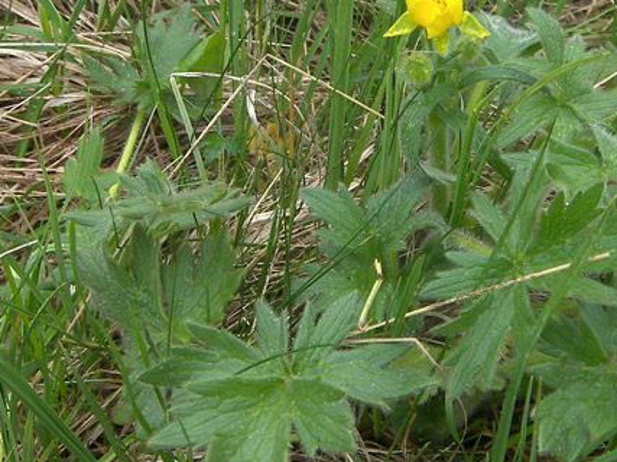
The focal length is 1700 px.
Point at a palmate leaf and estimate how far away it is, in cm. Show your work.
Pixel: (279, 394)
Edges: (152, 433), (413, 351)
Apparent span = √((413 − 152)² + (433 − 351)²) = 274 px
True span ≈ 7.6 cm
Distance from the camera = focal length × true span ÷ apparent span = 1700 × 7.6 ÷ 274 = 47.2 cm
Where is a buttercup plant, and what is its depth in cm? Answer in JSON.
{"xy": [545, 247], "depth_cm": 49.9}
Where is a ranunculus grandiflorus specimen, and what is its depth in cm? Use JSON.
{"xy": [435, 3], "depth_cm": 51.5}
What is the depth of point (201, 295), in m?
0.531
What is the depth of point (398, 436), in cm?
54.1
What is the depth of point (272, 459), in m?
0.456
